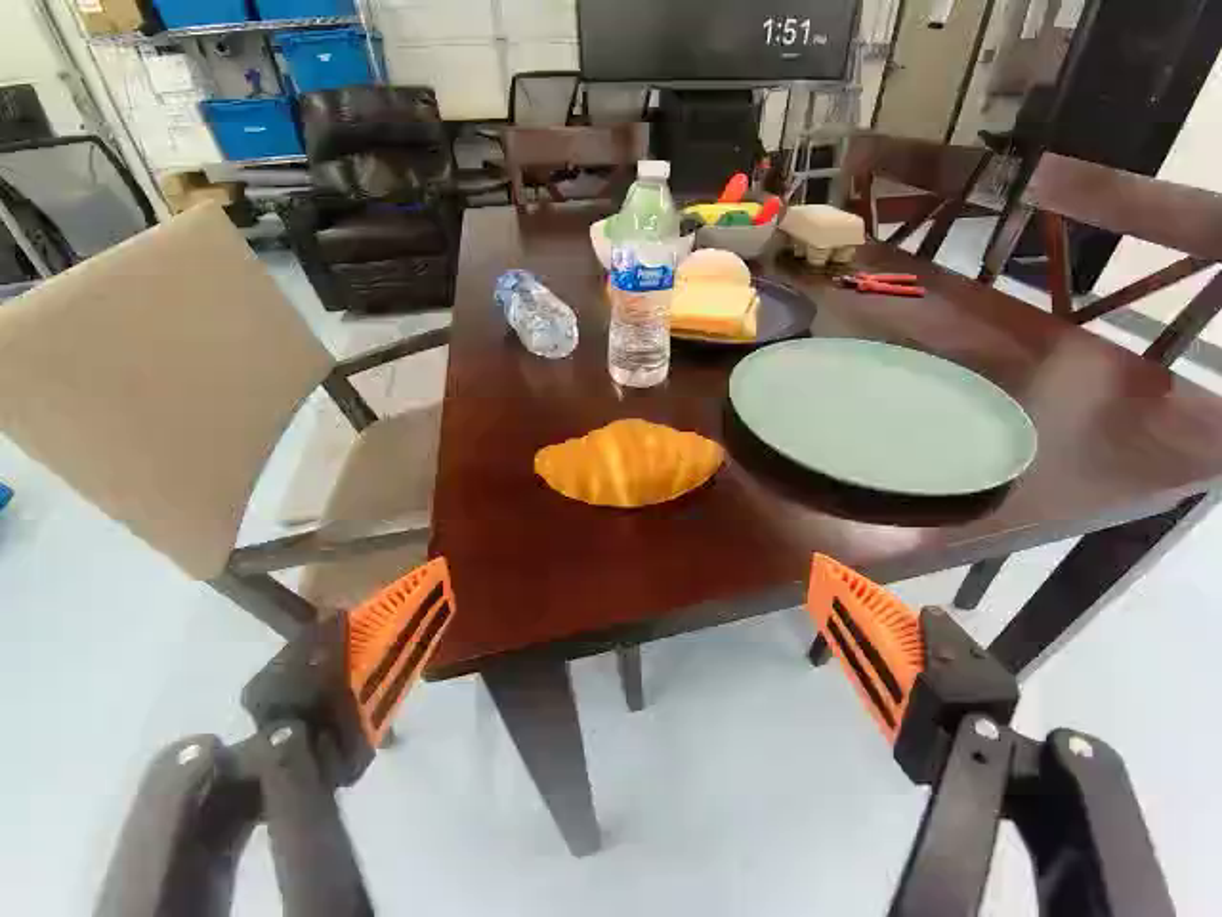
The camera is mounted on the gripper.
<question>How much jaw opening does the bottle @ (642, 253) require in cm? Tell me briefly.</question>
<answer>5.6 centimetres wide.</answer>
<question>Judging by the image, how wide do you think the croissant @ (634, 463) is in cm? Tell me briefly.</question>
<answer>6.5 centimetres, roughly.</answer>
<question>What would the croissant @ (634, 463) measure tip to tip in cm? Tell me briefly.</question>
<answer>It's about 14.1 centimetres long.</answer>
<question>If I'm looking through this camera, how far away is the green plate @ (871, 415) in cm? Tell me briefly.</question>
<answer>Its depth is about 41.8 centimetres.</answer>
<question>Looking at this photo, what's the depth of the bottle @ (642, 253) in cm? Tell me briefly.</question>
<answer>Roughly 39.1 centimetres.</answer>
